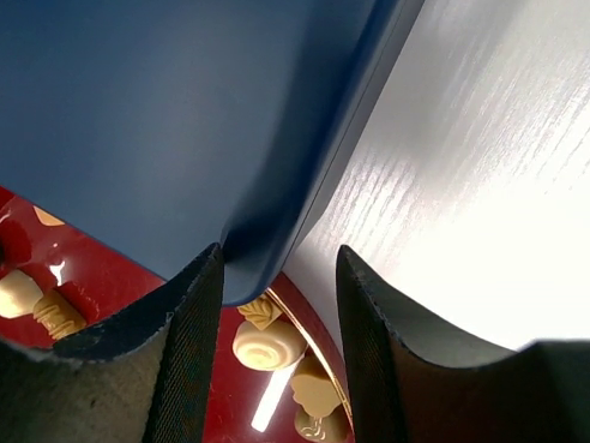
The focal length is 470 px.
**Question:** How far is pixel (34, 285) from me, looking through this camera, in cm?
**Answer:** 30.1 cm

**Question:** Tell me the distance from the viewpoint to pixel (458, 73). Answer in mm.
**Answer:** 167 mm

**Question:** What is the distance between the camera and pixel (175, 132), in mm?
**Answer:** 142 mm

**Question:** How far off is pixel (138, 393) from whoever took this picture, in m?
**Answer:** 0.062 m

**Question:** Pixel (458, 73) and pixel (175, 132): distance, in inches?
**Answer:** 4.0 in

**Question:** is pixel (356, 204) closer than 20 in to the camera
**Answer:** Yes

